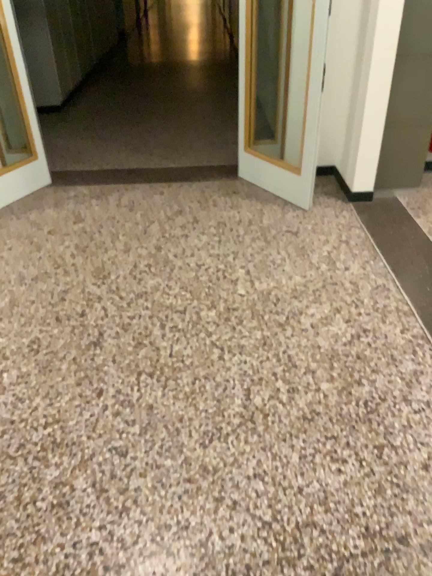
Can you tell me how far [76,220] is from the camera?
151 inches

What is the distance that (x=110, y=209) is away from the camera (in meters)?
3.98

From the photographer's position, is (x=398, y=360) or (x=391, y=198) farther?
(x=391, y=198)

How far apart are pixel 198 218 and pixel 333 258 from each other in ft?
3.71

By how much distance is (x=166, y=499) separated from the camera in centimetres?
187

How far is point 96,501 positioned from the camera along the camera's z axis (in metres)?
1.88

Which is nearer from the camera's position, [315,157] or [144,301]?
[144,301]

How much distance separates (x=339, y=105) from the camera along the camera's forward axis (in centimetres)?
407

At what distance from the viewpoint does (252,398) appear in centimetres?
228

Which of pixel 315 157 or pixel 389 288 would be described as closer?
pixel 389 288

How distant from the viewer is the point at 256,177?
13.9 feet

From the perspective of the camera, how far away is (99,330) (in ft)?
8.88

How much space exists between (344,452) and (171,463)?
72 centimetres

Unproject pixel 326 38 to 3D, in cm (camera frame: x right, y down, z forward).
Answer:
(83, -181, 361)

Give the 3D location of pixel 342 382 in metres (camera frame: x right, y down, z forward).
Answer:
(0.61, 0.49, 2.34)

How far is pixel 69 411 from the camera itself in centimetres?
224

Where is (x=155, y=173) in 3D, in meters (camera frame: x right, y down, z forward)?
(-0.56, -1.02, 4.55)

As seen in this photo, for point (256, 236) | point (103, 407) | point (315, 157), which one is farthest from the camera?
point (315, 157)

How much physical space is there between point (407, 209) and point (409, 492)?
8.26 ft

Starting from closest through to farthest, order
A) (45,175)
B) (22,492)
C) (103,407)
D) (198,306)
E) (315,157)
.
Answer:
(22,492) → (103,407) → (198,306) → (315,157) → (45,175)

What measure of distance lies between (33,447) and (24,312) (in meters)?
1.00

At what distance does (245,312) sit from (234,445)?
0.91 meters

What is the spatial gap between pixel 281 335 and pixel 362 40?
2.49 m
